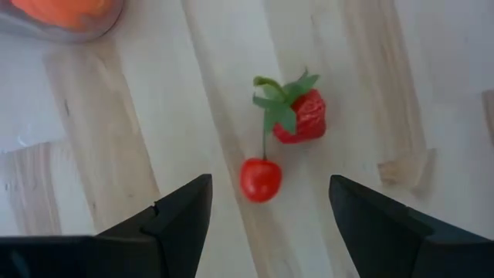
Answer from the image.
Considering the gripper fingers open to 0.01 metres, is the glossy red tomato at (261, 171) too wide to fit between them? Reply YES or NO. YES.
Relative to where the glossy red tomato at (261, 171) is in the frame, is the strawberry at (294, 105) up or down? Up.
